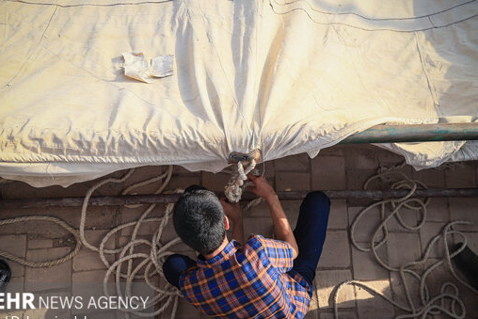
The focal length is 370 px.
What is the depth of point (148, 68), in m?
1.85
